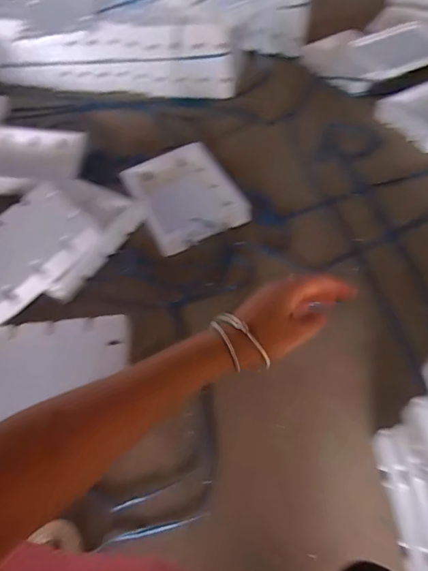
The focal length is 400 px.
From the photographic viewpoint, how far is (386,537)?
67.9 centimetres

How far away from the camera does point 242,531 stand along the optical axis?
0.754 meters

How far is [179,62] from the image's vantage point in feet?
4.588

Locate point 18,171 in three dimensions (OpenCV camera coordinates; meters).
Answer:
(-0.614, -0.358, 1.247)

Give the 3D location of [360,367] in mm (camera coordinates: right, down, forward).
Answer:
(304, 170, 822)

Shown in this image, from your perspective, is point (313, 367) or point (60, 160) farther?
point (60, 160)

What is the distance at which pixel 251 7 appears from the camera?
50.36 inches

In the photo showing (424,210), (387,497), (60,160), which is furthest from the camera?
(60,160)

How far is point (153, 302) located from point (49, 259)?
0.268m

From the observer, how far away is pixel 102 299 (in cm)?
101.6

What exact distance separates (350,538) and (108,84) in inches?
62.70

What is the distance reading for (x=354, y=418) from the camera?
0.789 m

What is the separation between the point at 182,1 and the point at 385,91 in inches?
29.18

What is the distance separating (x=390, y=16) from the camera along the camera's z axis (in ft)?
5.134

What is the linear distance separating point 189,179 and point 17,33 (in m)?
0.850

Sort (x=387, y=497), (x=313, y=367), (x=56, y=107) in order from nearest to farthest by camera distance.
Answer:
(x=387, y=497) < (x=313, y=367) < (x=56, y=107)

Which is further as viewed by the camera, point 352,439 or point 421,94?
point 421,94

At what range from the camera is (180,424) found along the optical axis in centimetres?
80.0

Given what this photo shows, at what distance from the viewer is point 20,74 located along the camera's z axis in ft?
4.846

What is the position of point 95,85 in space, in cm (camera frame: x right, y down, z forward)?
(-45.6, -76.7, 152.6)

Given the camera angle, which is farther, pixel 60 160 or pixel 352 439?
pixel 60 160

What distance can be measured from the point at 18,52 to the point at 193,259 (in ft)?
3.498

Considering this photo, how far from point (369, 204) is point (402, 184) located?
0.109 m
